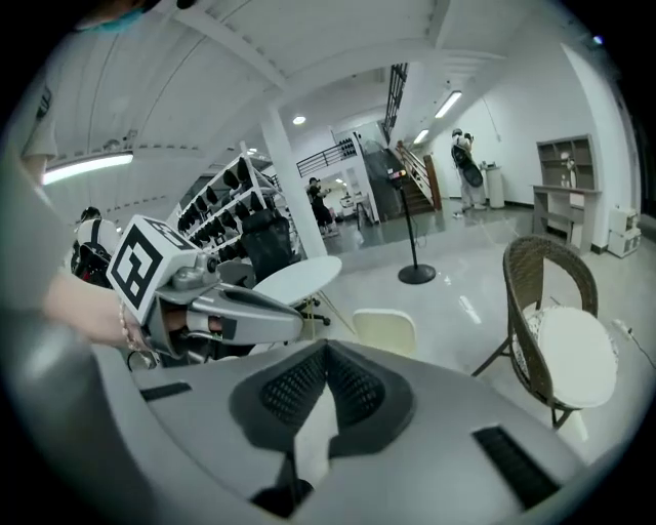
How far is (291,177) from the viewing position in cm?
183.2

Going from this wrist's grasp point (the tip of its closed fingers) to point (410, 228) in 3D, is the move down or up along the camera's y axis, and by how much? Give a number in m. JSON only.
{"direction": "up", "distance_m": 0.399}

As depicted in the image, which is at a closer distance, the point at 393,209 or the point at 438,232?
the point at 393,209

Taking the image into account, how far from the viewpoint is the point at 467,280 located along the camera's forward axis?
1181 mm

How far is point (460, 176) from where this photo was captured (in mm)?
2262

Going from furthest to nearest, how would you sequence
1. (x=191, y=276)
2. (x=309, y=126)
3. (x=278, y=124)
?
(x=309, y=126), (x=278, y=124), (x=191, y=276)

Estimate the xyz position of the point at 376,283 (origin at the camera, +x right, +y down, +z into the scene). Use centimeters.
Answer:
(52.6, 23.2, 172.2)

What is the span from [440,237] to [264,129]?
2.740m

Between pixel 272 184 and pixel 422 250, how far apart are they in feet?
7.022

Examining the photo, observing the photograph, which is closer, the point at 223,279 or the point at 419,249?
the point at 223,279

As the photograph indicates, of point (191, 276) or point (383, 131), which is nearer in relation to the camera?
point (191, 276)

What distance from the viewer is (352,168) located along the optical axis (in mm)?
6192

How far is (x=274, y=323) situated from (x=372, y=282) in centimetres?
174.1

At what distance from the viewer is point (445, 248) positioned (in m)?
1.775

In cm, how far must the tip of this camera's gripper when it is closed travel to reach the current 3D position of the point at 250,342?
6.4

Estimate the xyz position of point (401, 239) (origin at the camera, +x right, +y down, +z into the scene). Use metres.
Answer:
(0.960, -0.325, 1.986)

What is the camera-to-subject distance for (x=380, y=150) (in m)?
1.211

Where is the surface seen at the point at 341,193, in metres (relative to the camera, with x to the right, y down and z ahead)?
(0.469, -2.947, 6.169)

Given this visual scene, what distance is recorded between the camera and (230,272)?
4.535 feet

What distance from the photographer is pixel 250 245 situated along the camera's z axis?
1439mm

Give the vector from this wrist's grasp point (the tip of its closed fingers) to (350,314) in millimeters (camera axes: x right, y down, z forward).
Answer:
(185, 415, 1268)

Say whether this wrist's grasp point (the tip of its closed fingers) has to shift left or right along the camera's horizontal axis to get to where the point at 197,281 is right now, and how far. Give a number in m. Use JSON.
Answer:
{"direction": "left", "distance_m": 0.122}

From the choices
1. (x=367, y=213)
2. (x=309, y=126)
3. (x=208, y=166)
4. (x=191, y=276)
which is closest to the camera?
(x=191, y=276)

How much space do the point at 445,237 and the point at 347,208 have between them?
455.9 centimetres

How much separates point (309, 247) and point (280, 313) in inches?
80.02

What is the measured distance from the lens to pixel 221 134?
1783 millimetres

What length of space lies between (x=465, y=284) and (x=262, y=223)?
199.4 cm
